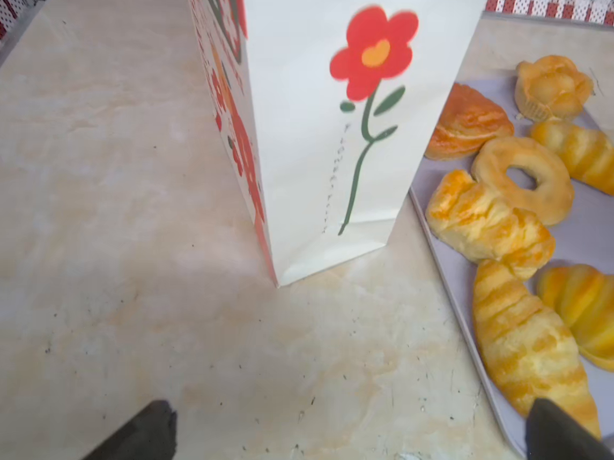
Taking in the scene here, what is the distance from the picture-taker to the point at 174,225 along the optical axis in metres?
0.341

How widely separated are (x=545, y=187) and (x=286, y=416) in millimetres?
311

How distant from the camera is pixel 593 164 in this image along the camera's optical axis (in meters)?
0.350

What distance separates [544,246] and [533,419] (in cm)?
24.9

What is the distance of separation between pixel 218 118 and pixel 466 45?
0.862 ft

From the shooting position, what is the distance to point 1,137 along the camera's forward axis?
15.10 inches

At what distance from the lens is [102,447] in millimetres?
87

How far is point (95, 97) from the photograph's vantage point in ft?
1.359

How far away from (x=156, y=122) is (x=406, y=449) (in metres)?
0.369

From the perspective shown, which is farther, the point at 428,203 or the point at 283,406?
the point at 428,203

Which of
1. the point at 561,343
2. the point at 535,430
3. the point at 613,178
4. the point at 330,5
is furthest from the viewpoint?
the point at 613,178

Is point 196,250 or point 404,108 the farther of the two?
point 196,250

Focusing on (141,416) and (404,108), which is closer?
(141,416)

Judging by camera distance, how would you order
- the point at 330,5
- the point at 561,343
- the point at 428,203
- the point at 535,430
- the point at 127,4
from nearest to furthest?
the point at 535,430, the point at 330,5, the point at 561,343, the point at 428,203, the point at 127,4

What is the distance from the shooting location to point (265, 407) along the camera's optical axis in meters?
0.270

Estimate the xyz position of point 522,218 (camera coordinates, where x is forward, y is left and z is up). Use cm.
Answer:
(29.8, -19.1, 0.9)

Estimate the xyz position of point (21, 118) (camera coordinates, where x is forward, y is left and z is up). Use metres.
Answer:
(0.396, 0.282, 0.106)

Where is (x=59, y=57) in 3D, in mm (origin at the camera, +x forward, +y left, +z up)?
(444, 278, 186)

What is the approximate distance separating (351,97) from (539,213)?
0.263 m

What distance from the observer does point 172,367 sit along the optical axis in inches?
11.15

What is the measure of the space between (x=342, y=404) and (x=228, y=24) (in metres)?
0.240

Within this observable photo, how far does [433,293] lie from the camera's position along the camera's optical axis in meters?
0.313

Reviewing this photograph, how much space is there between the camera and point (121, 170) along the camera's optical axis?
1.207 ft
